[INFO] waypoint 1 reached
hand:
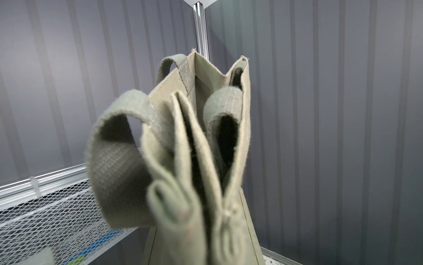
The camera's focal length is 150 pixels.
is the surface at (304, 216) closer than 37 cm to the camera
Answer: No.
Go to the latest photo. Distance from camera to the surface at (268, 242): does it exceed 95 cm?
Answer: No.
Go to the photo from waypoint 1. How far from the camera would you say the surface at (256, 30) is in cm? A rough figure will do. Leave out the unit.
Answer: 51
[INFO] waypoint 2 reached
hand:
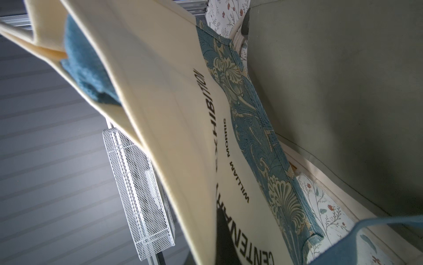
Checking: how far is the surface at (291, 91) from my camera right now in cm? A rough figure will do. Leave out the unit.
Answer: 25
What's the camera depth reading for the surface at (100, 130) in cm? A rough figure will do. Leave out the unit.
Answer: 53
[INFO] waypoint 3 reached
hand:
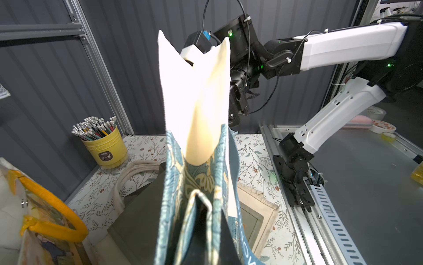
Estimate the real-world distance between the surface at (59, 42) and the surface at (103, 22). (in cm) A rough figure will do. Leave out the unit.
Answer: 16
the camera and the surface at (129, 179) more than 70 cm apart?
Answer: No.
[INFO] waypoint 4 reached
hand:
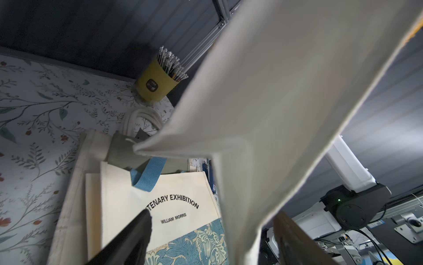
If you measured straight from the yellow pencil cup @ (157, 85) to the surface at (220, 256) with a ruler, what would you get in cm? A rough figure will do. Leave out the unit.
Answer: 53
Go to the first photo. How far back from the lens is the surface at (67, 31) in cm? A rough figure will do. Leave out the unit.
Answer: 29
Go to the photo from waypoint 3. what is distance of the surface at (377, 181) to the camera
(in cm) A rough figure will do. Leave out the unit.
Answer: 49
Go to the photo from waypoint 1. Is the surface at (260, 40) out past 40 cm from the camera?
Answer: Yes.
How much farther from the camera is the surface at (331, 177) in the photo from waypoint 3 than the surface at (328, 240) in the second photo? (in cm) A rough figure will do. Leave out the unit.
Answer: 17
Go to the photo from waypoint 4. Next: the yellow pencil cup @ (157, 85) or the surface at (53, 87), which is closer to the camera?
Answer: surface at (53, 87)
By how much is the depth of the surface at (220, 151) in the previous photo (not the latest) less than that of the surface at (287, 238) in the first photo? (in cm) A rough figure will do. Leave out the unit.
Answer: 50
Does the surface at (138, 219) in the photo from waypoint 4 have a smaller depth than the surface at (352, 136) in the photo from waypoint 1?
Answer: Yes.
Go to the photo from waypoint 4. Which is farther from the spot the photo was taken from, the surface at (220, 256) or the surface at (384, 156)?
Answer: surface at (384, 156)
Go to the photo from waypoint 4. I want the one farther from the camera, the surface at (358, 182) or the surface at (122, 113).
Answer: surface at (122, 113)
